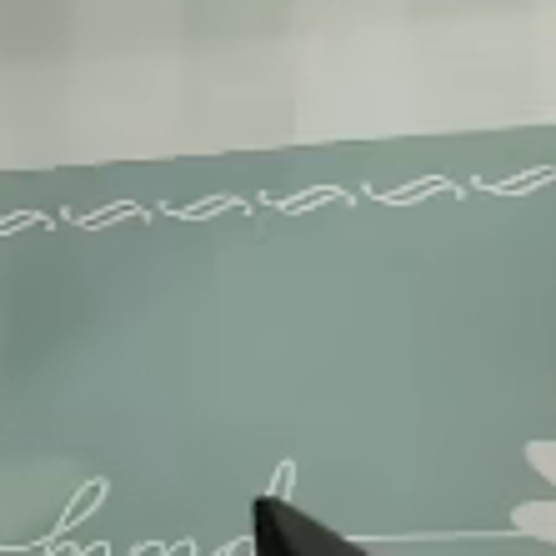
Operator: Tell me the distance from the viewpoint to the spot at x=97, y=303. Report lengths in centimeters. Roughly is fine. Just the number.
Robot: 41
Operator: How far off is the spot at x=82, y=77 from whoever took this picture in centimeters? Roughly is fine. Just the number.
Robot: 42
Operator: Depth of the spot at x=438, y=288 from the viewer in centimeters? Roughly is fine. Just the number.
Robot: 40
